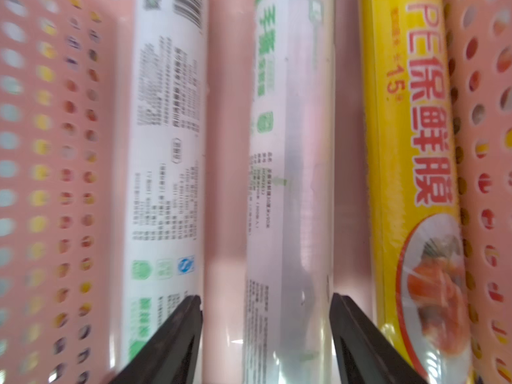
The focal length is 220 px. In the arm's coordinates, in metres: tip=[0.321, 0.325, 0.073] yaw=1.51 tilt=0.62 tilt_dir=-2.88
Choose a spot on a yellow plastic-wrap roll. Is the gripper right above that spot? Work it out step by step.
Yellow plastic-wrap roll: pixel (418, 250)
Going straight down, the gripper lands at: (268, 306)
Error right in the image ~ 0.068 m
Error up in the image ~ 0.024 m
Image right, in the arm's axes = (cos(yaw), sin(yaw)) = (cos(1.51), sin(1.51)) = (0.061, 0.998)
Image up, in the arm's axes = (-sin(yaw), cos(yaw)) = (-0.998, 0.061)
Move = error right * image right + error up * image up = 0.068 * (0.061, 0.998) + 0.024 * (-0.998, 0.061) = (-0.020, 0.069) m
New position = tip + move = (0.321, 0.325) + (-0.020, 0.069) = (0.301, 0.394) m
Distance to move = sqrt((-0.020)**2 + 0.069**2) = 0.072 m
Lined up (within 0.02 m)? 0.072 >= 0.02, so no
